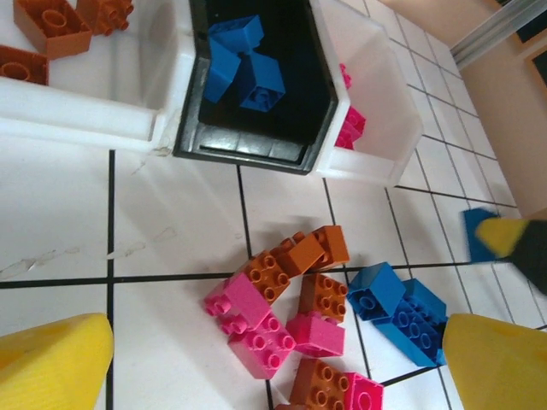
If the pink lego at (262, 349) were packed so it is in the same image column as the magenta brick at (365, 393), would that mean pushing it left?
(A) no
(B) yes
(A) no
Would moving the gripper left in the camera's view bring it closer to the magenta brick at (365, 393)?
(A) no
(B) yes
(A) no
